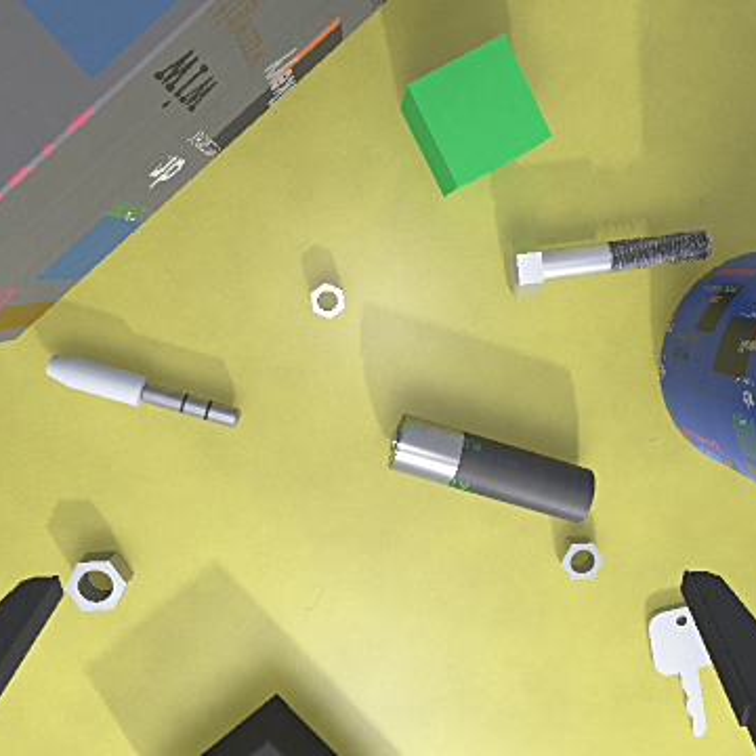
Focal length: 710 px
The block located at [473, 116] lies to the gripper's right.
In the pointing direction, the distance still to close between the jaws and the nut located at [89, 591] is 0.083 metres.
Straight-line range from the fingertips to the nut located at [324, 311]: 0.120 metres.
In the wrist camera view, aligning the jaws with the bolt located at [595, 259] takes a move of 0.061 metres to the right and 0.015 metres up.
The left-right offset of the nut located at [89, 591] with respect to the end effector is 0.099 metres to the left.
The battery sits 0.108 metres from the gripper's fingertips.
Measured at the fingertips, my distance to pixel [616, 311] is 0.150 metres.
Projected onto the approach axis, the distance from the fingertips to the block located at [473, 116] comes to 0.115 metres.
